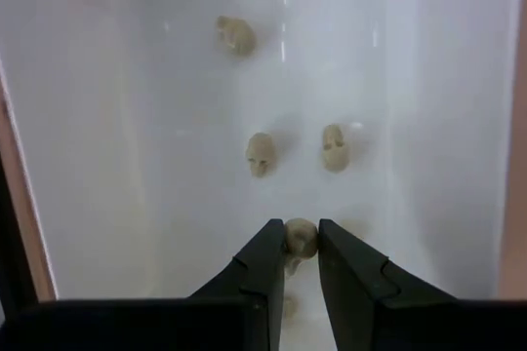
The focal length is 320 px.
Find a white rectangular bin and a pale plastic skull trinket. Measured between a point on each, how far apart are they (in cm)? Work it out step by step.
White rectangular bin: at (134, 146), depth ≈ 15.2 cm
Pale plastic skull trinket: at (299, 235), depth ≈ 10.4 cm
Gap across the image ≈ 8.3 cm
Depth gap = 15.2 - 10.4 = 4.8 cm
Distance = √(gap across the image² + depth gap²) = √(8.3² + 4.8²) = 9.6 cm
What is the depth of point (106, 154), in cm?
13.7
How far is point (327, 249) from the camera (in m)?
0.089
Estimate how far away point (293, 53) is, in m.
0.135
